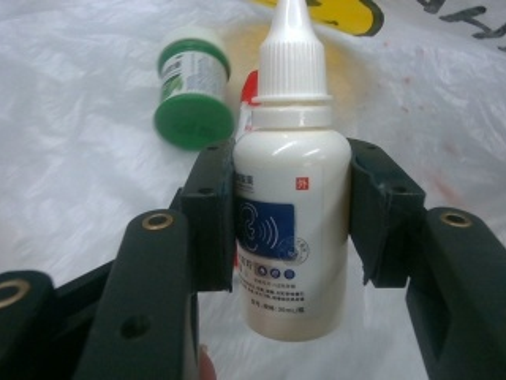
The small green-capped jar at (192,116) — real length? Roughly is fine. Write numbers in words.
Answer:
six centimetres
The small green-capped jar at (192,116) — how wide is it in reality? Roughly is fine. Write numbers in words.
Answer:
three centimetres
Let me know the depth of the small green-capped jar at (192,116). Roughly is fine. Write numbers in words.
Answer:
seventeen centimetres
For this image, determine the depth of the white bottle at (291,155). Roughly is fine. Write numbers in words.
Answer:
nine centimetres
